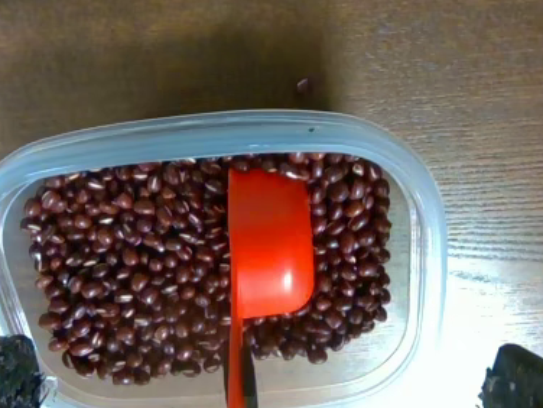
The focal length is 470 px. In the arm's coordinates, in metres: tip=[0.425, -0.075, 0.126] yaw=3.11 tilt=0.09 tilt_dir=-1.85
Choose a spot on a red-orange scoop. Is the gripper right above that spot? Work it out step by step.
Red-orange scoop: pixel (267, 198)
Where the gripper would land: (265, 228)
Error right in the picture ≈ 0.001 m
Error up in the picture ≈ 0.008 m
Picture right, in the arm's axes = (cos(yaw), sin(yaw)) = (cos(3.11), sin(3.11)) = (-1.000, 0.032)
Picture up, in the arm's axes = (-sin(yaw), cos(yaw)) = (-0.032, -1.000)
Move = error right × picture right + error up × picture up = 0.001 × (-1.000, 0.032) + 0.008 × (-0.032, -1.000) = (-0.001, -0.008) m
Target = tip + move = (0.425, -0.075) + (-0.001, -0.008) = (0.424, -0.083) m
Length of the move = √((-0.001)² + (-0.008)²) = 0.008 m
Lined up (within 0.02 m)? 0.008 < 0.02, so yes
